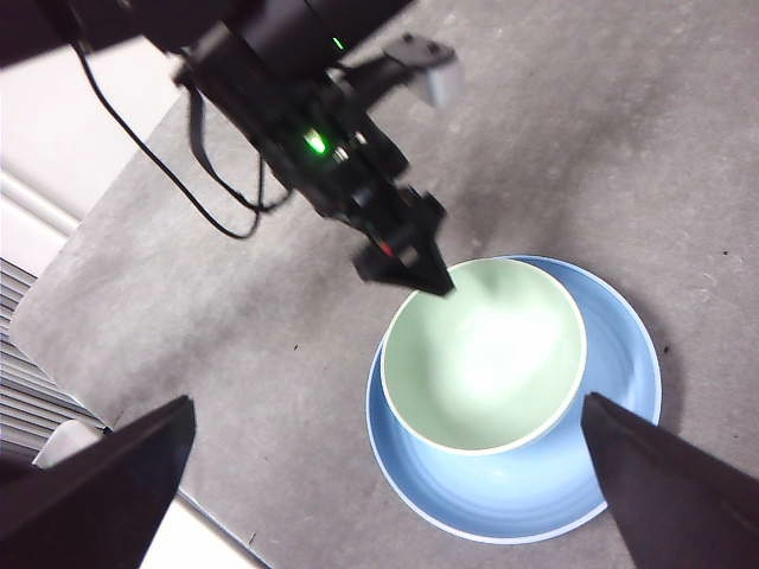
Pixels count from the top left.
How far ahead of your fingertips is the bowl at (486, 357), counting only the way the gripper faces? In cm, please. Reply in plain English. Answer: In the gripper's forward direction, the gap from the tips to the bowl at (486, 357) measures 24.5 centimetres.
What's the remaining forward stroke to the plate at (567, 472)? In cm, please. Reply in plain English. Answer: The plate at (567, 472) lies ahead of the gripper tips, along the gripper axis, by 16.6 centimetres.
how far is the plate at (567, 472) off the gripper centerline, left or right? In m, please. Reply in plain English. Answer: The side offset from the fingertips to the plate at (567, 472) works out to 0.111 metres to the right.
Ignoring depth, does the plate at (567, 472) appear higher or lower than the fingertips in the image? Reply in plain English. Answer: The plate at (567, 472) is lower in the image.
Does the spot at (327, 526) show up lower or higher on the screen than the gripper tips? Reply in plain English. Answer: The spot at (327, 526) is lower in the photo.
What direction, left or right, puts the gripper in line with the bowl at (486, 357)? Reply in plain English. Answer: To bring the tool in line with the bowl at (486, 357), nudge it right.
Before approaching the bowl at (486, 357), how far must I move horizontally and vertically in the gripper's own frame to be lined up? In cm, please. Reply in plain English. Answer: In the gripper's own frame, pointing the fingers straight at the bowl at (486, 357) calls for a shift of 7.2 centimetres to the right and 12.3 centimetres down.
